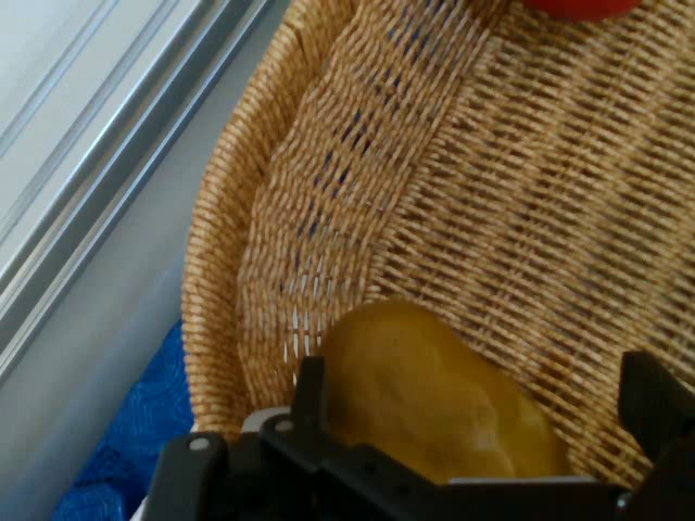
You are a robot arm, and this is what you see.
<question>Quick one: depth of the spot at (383, 89)? Use millimetres. No need to be exact.</question>
<answer>254 millimetres</answer>
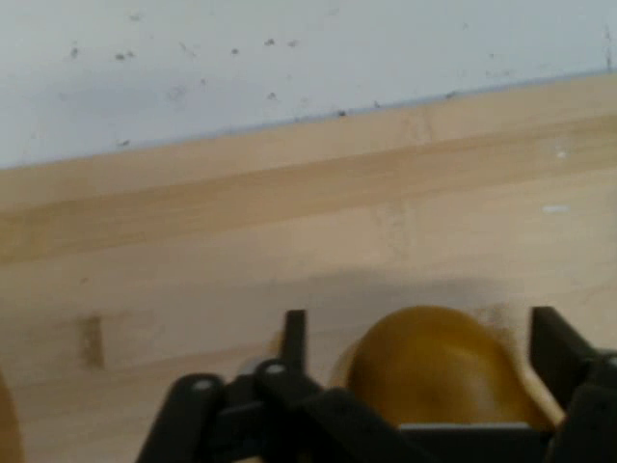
<question>Quick one: depth of the spot at (140, 155)? Use millimetres. No need to be exact.</question>
<answer>246 millimetres</answer>
